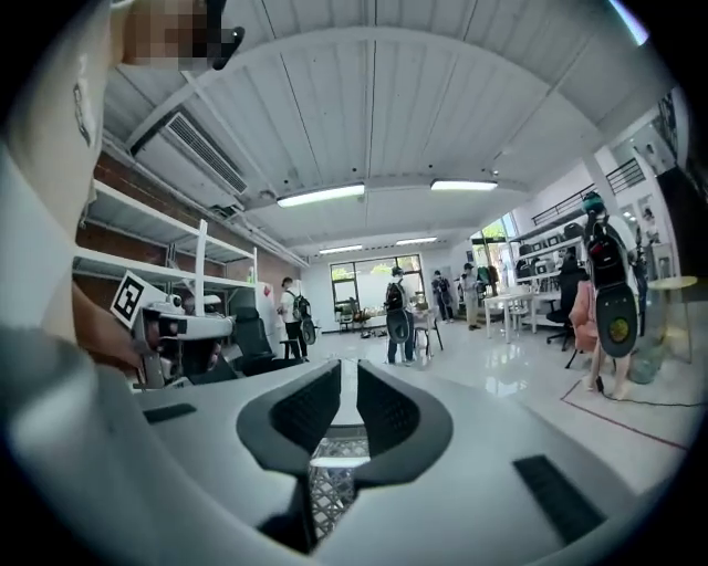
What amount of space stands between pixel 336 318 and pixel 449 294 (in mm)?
3503

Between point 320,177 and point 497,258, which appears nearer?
point 320,177

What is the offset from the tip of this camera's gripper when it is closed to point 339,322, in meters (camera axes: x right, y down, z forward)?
(-0.410, 1.144, 4.678)

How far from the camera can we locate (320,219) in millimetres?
3452

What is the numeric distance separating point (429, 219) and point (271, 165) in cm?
360.3

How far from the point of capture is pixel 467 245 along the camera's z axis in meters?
4.696

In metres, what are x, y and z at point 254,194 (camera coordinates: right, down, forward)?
(-1.565, -1.392, 2.267)

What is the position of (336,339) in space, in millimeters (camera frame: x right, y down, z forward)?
(-456, 1624, 4466)

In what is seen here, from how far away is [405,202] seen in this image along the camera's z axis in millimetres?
3066

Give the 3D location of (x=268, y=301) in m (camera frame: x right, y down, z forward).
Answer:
(-1.402, 0.330, 2.577)

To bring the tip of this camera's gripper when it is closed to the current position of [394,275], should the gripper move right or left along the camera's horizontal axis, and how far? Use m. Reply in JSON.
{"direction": "right", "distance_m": 0.635}

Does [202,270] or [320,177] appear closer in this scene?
[202,270]

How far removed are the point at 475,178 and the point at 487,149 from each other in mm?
712

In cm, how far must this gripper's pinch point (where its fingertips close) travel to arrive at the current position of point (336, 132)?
221.9

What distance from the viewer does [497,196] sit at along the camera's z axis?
266.9 centimetres

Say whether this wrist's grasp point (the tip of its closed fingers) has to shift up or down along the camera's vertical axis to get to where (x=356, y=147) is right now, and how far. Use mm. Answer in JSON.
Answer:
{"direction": "up", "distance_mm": 1709}

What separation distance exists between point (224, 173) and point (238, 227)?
3.699 ft

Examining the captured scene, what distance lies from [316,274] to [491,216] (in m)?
5.194

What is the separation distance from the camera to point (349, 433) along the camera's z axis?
1.452 feet

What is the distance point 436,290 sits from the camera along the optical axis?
4.750 m

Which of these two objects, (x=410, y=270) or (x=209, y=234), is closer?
(x=209, y=234)

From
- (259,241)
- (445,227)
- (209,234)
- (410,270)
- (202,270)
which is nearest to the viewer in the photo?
(202,270)

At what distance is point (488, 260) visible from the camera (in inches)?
174.73

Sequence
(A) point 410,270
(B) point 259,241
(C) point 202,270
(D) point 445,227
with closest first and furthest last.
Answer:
1. (C) point 202,270
2. (B) point 259,241
3. (D) point 445,227
4. (A) point 410,270

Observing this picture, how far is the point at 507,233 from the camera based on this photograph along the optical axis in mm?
3886

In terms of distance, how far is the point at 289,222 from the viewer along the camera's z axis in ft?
11.151

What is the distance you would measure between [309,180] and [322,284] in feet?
10.098
